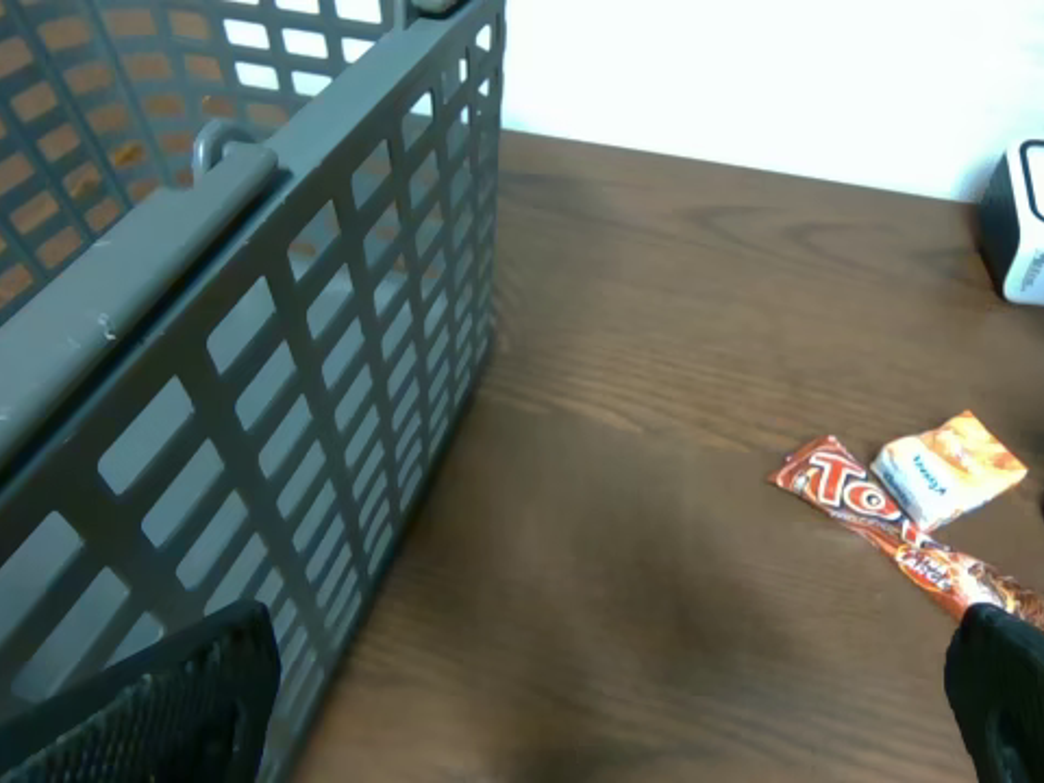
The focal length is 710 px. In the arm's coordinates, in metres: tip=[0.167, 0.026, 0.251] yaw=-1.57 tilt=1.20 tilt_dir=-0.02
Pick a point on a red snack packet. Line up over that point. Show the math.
Red snack packet: pixel (823, 475)
Where the gripper would land: below the picture
Error right in the picture ≈ 0.143 m
Error up in the picture ≈ 0.206 m
Picture right, in the arm's axes = (cos(yaw), sin(yaw)) = (cos(-1.57), sin(-1.57)) = (0.001, -1.000)
Picture up, in the arm's axes = (-sin(yaw), cos(yaw)) = (1.000, 0.001)
Move = error right · picture right + error up · picture up = 0.143 · (0.001, -1.000) + 0.206 · (1.000, 0.001) = (0.206, -0.143) m
Goal = tip + move = (0.167, 0.026) + (0.206, -0.143) = (0.373, -0.117) m
Distance to move = √(0.206² + (-0.143)²) = 0.251 m
Lined up already (within 0.02 m)? 0.251 ≥ 0.02, so no
